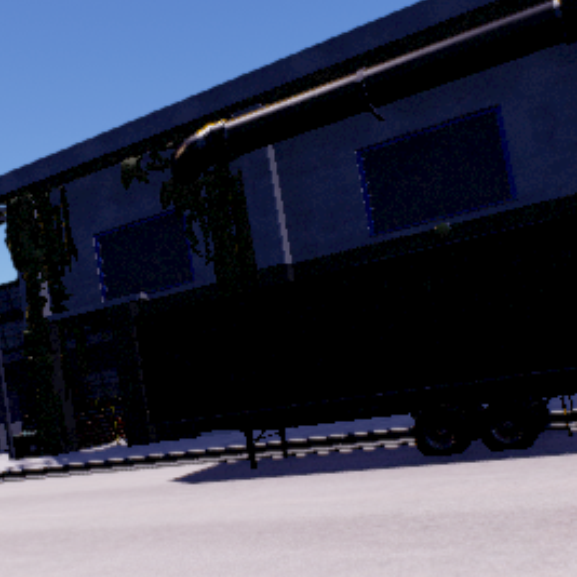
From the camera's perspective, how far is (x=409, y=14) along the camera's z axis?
19455 mm

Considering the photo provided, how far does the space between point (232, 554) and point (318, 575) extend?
1460 mm

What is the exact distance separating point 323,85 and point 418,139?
339 centimetres

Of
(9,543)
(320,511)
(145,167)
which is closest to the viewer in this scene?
(320,511)

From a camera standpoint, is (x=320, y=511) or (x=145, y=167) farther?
(x=145, y=167)

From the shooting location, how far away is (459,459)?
11.5 meters

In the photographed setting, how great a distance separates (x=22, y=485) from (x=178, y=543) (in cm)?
1162

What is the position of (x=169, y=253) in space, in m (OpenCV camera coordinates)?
(-4.22, -1.11, 23.57)

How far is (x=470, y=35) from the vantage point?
18252mm

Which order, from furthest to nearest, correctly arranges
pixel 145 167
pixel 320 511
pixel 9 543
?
pixel 145 167
pixel 9 543
pixel 320 511

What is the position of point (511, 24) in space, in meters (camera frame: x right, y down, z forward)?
(5.10, -6.14, 17.84)

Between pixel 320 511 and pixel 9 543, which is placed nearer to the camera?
pixel 320 511

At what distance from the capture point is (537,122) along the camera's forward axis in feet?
62.8

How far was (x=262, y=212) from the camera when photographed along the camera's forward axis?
21547 mm

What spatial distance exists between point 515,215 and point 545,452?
31.2ft

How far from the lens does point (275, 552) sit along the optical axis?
271 inches

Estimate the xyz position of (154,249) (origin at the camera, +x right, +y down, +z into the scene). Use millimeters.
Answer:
(-4795, -1275, 23826)

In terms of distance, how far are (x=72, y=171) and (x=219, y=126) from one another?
21.8ft

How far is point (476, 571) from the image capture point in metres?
5.48

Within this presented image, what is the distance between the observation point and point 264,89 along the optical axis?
2103 centimetres

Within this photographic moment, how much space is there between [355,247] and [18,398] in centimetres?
2807

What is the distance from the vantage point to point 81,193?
82.4ft
